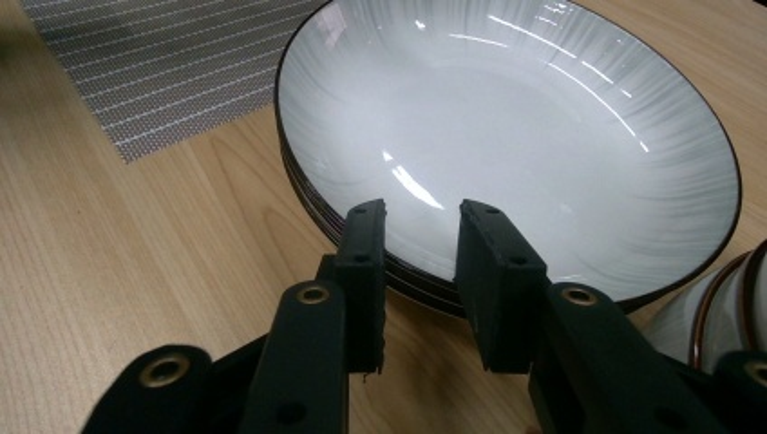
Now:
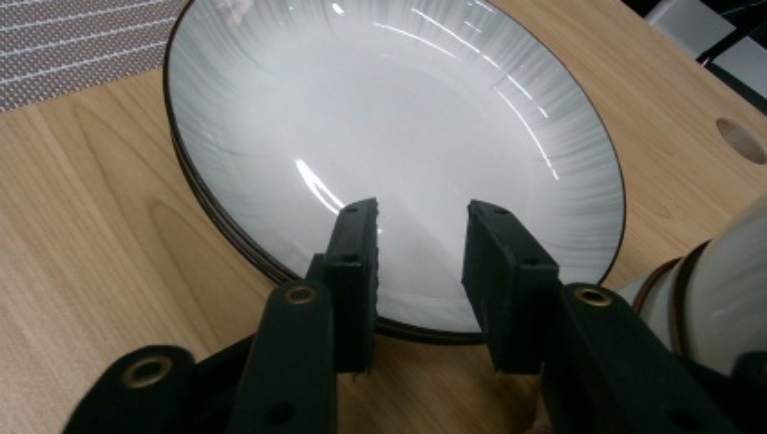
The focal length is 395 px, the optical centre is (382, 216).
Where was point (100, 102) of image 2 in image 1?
[229, 134]
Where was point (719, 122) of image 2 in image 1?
out of view
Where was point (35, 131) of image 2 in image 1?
[187, 159]
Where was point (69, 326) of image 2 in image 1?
[209, 303]
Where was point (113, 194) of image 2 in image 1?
[238, 204]
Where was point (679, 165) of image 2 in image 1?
out of view
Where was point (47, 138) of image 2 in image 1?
[194, 164]
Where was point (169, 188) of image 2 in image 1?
[279, 199]
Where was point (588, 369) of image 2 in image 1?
on the gripper
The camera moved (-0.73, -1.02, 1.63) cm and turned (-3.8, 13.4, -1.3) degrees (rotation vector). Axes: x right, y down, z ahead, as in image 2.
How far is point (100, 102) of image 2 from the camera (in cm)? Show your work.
Same point in image 1: (229, 134)
Lens distortion: small
Without the rotation = (229, 134) rotated by (3.8, -13.4, 1.3) degrees = (108, 88)
Disparity in y = 88 - 102 = -14 px
Pixels from centre = 88 - 216 = -128 px
Depth = (focal length × move down - pixels from centre × move ahead) / disparity = (395 × (-1.02) - (-128) × 1.63) / (-14) = (-402.9 - (-208.64)) / (-14) = -194.26 / (-14) = 13.9 cm
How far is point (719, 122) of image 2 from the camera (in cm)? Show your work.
Same point in image 1: out of view, so can't triangulate
Estimated depth ≈ 33.0 cm
